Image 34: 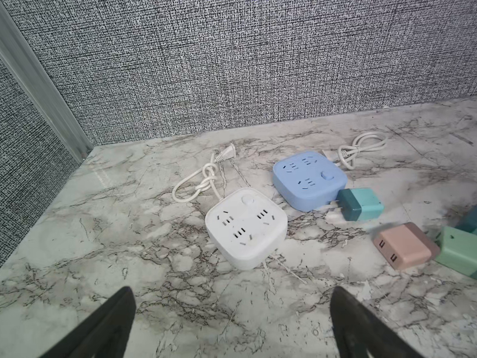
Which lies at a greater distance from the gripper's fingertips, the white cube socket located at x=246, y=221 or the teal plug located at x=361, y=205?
teal plug

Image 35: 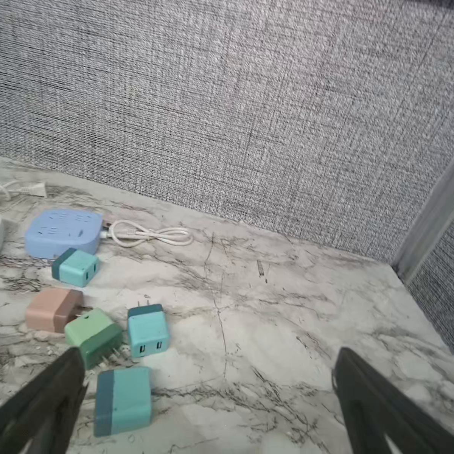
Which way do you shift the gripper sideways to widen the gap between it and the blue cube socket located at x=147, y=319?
right

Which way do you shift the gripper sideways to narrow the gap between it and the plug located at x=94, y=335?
left

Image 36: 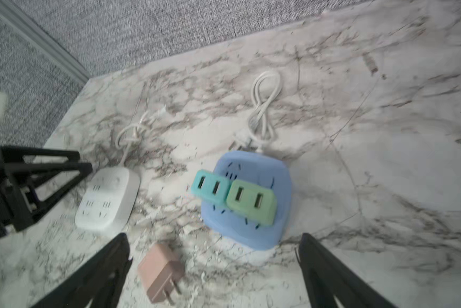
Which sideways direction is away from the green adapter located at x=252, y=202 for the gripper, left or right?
left

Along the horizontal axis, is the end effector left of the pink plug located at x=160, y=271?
Nope.

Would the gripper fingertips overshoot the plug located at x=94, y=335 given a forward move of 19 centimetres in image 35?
Yep.

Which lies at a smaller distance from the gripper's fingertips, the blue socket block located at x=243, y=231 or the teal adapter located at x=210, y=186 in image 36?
teal adapter

